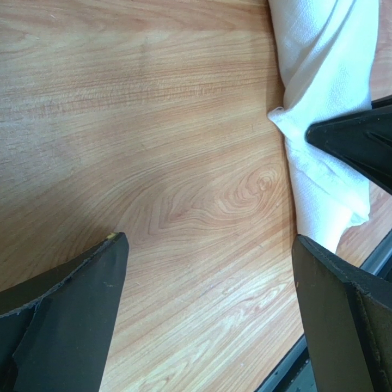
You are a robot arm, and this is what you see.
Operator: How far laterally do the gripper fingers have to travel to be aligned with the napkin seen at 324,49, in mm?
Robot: 64 millimetres to the right
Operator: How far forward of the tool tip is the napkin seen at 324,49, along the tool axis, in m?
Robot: 0.112 metres
